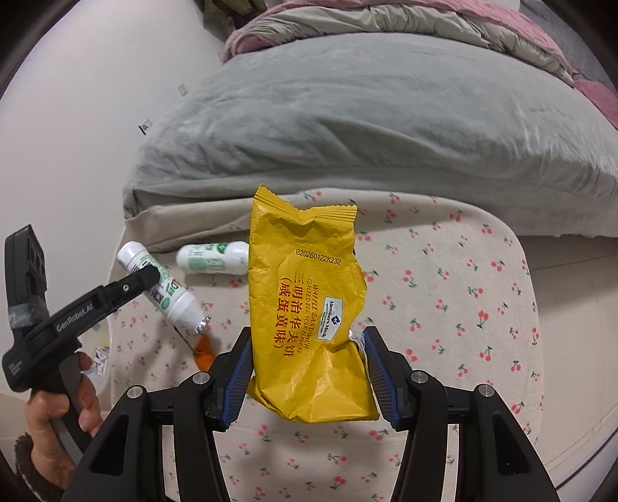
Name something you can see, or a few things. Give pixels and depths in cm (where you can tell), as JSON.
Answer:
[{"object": "small carton", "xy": [101, 357]}, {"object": "crumpled yellow snack wrapper", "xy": [305, 294], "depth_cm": 10.3}]

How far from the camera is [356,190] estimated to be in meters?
0.235

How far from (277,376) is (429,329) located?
165 mm

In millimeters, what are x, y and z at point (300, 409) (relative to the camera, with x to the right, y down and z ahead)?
(-4, 59, 90)

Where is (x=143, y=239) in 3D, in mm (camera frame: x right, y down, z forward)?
(-240, -46, 280)

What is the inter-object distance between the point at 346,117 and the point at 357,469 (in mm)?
342

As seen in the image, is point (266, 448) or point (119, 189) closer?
point (266, 448)

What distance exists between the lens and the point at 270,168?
0.765ft

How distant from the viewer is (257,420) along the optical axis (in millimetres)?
201

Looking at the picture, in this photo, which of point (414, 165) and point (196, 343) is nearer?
point (414, 165)

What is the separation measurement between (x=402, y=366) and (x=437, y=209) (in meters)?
0.212

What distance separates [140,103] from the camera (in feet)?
2.436

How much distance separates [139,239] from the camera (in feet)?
0.925

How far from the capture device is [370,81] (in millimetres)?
242

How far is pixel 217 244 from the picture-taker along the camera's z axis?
25.3 centimetres

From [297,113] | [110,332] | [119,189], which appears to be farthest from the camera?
[119,189]

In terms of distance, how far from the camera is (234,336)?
0.243 meters

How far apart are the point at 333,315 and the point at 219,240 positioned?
0.745ft
